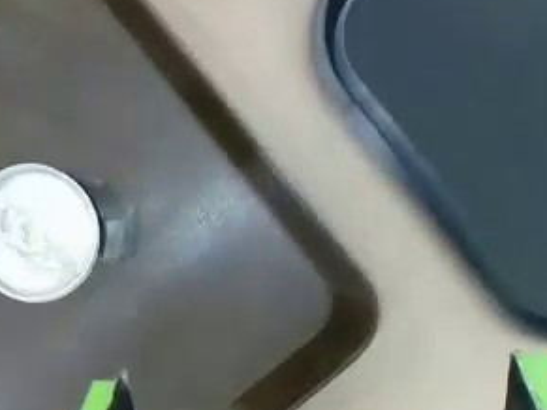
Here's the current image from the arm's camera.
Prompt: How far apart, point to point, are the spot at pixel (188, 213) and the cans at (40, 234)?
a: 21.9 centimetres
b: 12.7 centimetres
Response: b

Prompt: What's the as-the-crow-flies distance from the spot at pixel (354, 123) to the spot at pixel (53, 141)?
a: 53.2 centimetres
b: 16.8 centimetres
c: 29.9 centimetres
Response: b

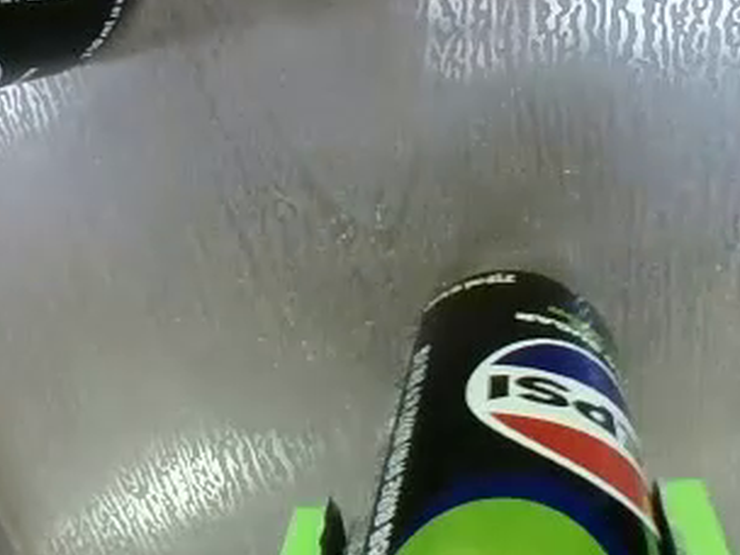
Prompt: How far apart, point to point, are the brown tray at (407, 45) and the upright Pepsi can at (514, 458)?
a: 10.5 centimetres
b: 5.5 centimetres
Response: a

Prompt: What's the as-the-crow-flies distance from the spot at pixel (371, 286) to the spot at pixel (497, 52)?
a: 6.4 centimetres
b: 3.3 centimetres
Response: a

